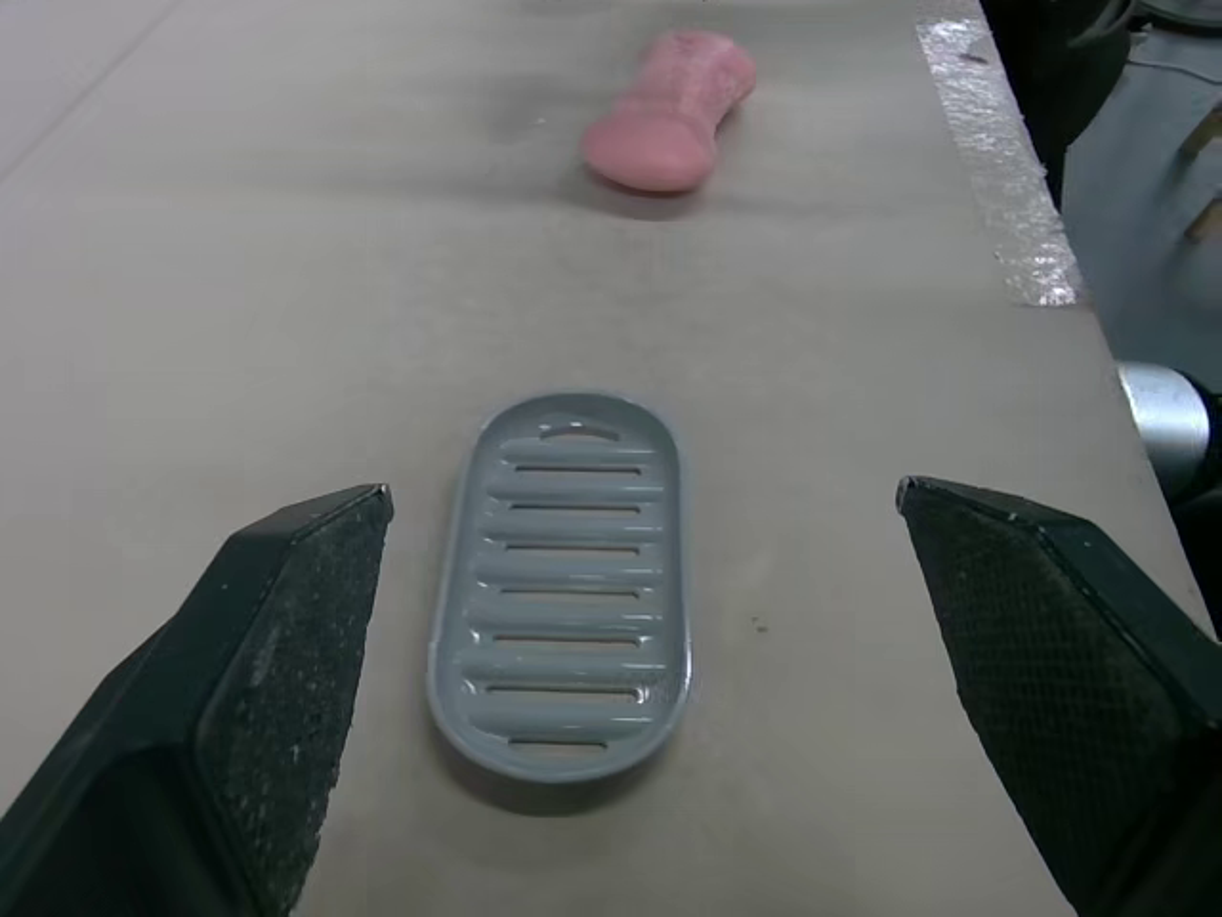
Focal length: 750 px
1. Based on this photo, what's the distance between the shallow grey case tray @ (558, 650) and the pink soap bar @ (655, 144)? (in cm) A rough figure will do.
18 centimeters
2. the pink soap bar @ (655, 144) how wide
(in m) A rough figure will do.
0.04 meters
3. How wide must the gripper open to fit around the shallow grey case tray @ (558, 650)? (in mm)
55 millimeters
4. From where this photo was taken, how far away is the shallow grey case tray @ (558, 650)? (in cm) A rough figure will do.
16 centimeters
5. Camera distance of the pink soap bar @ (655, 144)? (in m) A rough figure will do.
0.25 meters
